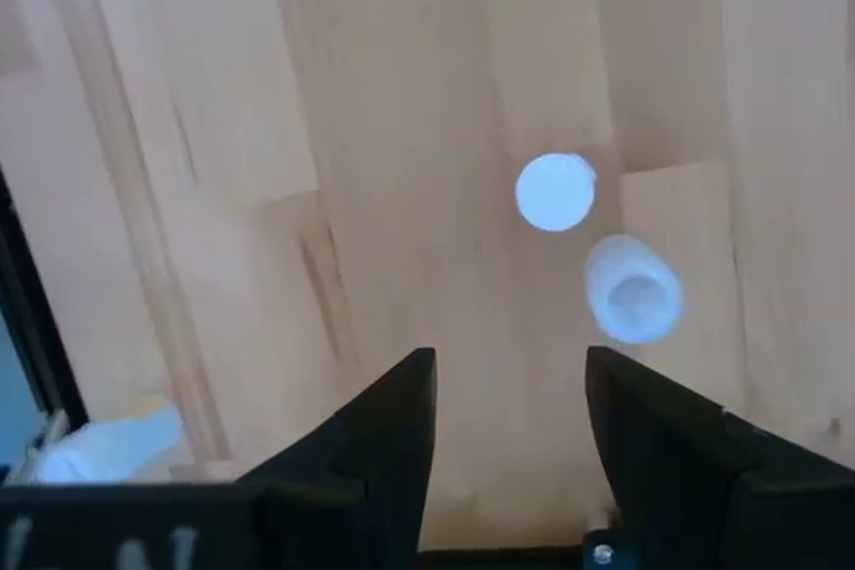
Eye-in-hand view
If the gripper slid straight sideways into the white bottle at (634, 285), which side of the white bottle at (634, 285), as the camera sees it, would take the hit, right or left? left
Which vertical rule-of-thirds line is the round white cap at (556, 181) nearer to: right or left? right
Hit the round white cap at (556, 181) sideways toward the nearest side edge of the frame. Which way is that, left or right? right
